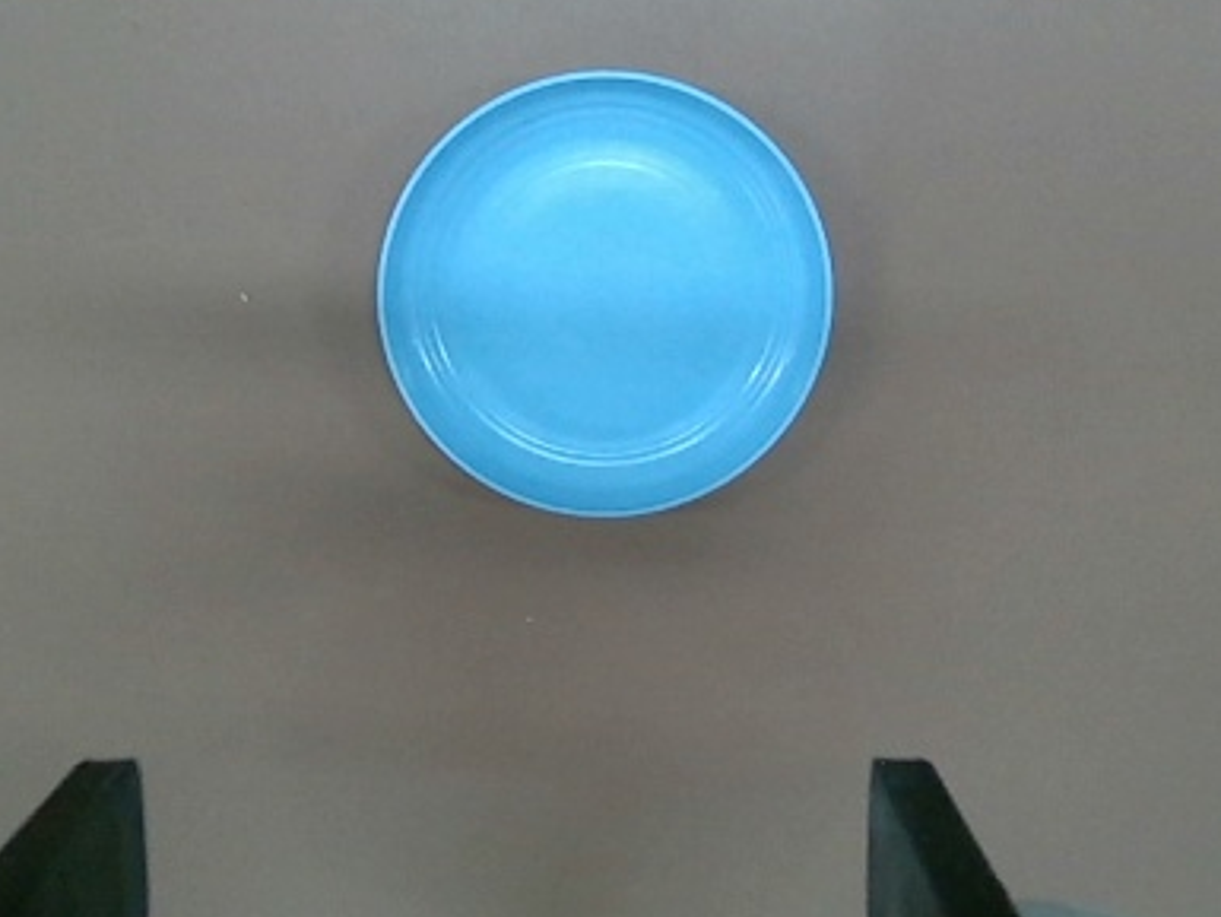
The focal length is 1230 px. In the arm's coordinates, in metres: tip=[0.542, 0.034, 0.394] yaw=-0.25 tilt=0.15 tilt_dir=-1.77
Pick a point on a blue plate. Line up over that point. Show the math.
Blue plate: at (610, 258)
Going straight down, the gripper lands at: (557, 249)
Gap right in the picture ≈ 0.024 m
Gap up in the picture ≈ -0.004 m
Picture right, in the arm's axes = (cos(yaw), sin(yaw)) = (cos(-0.25), sin(-0.25)) = (0.969, -0.247)
Picture up, in the arm's axes = (-sin(yaw), cos(yaw)) = (0.247, 0.969)
Move = gap right × picture right + gap up × picture up = 0.024 × (0.969, -0.247) + (-0.004) × (0.247, 0.969) = (0.022, -0.010) m
New position = tip + move = (0.542, 0.034) + (0.022, -0.010) = (0.564, 0.024) m
Length of the move = √(0.022² + (-0.010)²) = 0.024 m
Lined up to begin with (within 0.02 m)? 0.024 ≥ 0.02, so no
